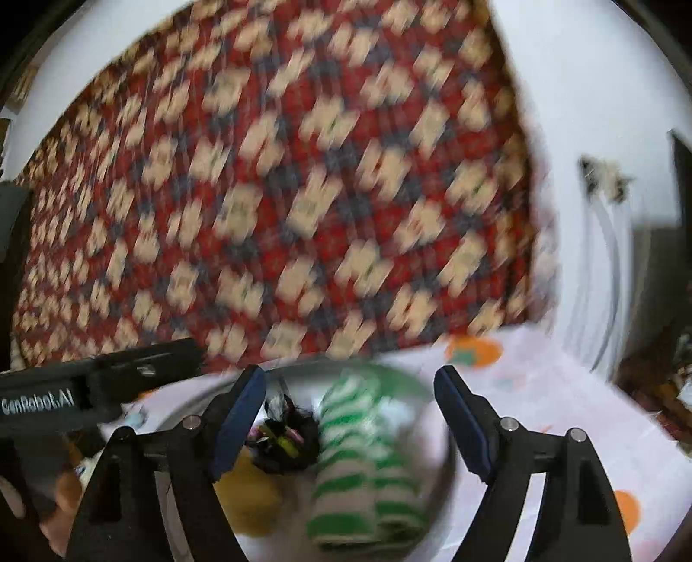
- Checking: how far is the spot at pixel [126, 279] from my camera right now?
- 35.6 cm
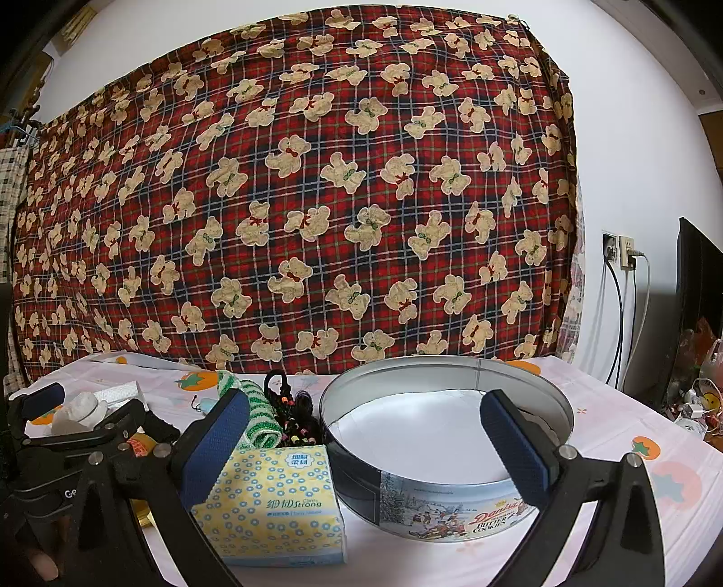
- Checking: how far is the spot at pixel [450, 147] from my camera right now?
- 41.0 cm
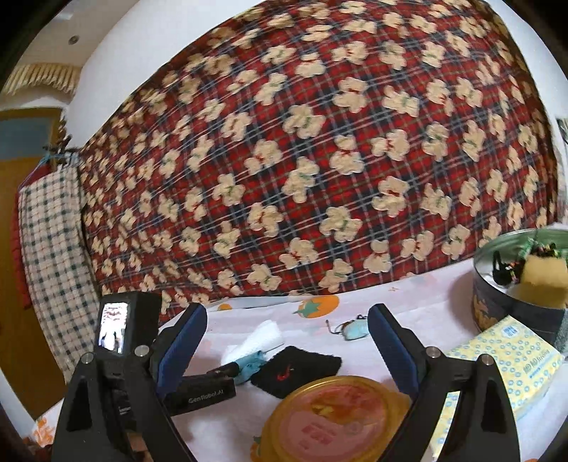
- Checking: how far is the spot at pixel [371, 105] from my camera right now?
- 32.6 cm
